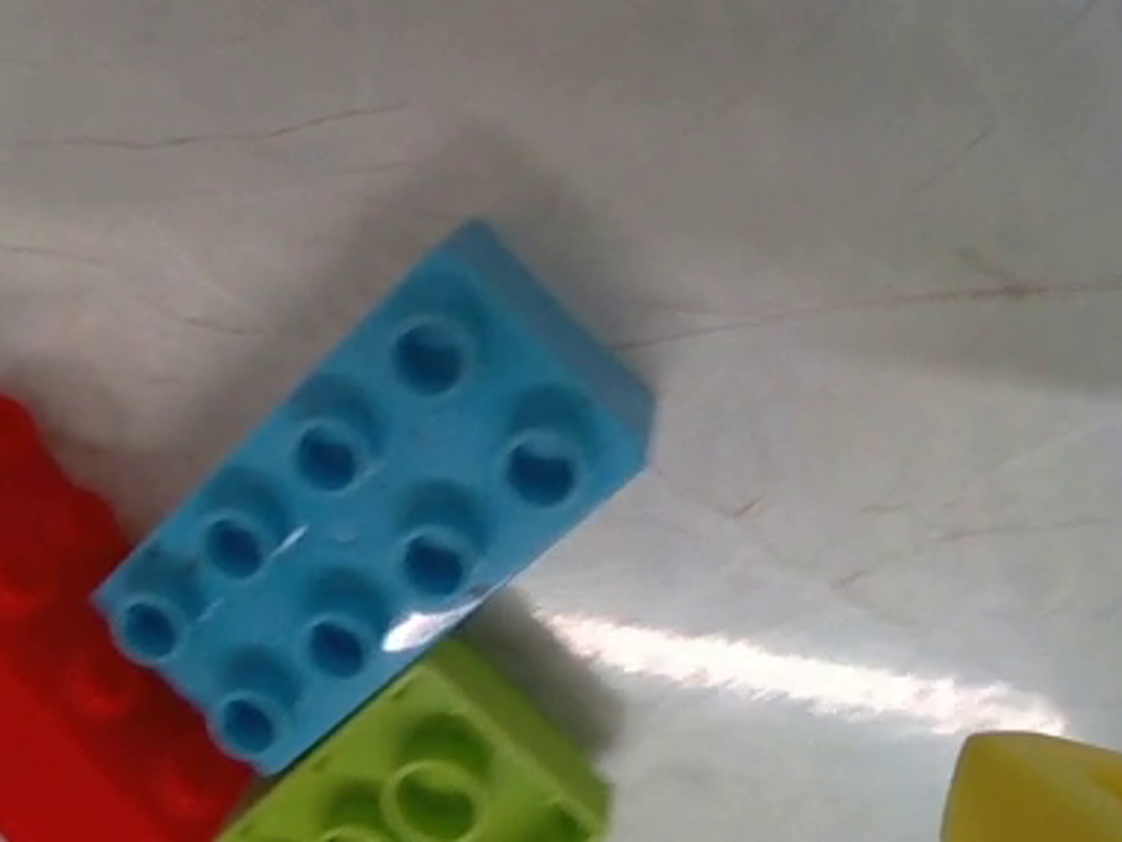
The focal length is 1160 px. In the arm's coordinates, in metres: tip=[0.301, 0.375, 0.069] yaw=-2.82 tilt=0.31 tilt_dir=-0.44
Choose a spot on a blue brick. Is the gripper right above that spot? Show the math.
Blue brick: pixel (457, 434)
Spot straight below the gripper: (512, 605)
Offset right in the picture ≈ -0.006 m
Offset up in the picture ≈ 0.019 m
Picture right, in the arm's axes = (cos(yaw), sin(yaw)) = (cos(-2.82), sin(-2.82)) = (-0.949, -0.316)
Picture up, in the arm's axes = (-sin(yaw), cos(yaw)) = (0.316, -0.949)
Move = offset right × picture right + offset up × picture up = -0.006 × (-0.949, -0.316) + 0.019 × (0.316, -0.949) = (0.012, -0.016) m
New position = tip + move = (0.301, 0.375) + (0.012, -0.016) = (0.313, 0.359) m
Length of the move = √(0.012² + (-0.016)²) = 0.02000 m
Lined up (within 0.02 m)? 0.02000 ≥ 0.02, so no
